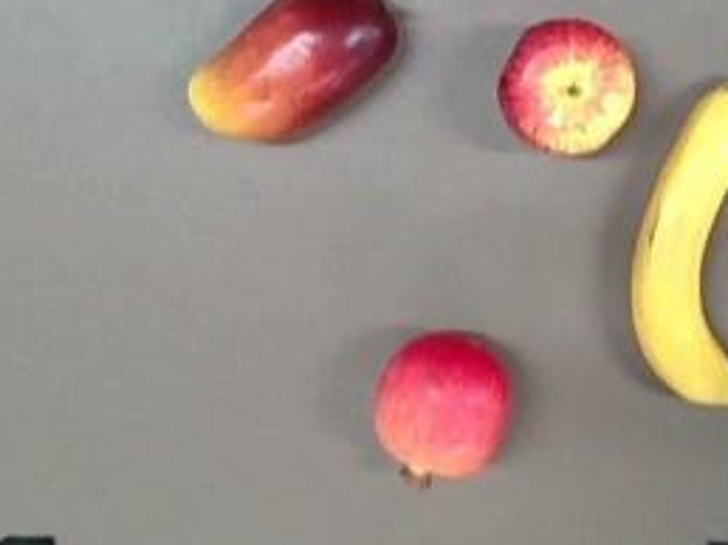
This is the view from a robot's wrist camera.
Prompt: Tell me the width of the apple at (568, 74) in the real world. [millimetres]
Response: 69 mm

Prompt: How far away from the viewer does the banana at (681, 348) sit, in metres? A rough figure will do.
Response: 0.60 m

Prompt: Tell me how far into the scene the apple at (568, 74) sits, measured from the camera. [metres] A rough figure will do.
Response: 0.57 m

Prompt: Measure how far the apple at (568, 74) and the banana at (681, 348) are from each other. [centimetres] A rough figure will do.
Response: 17 cm

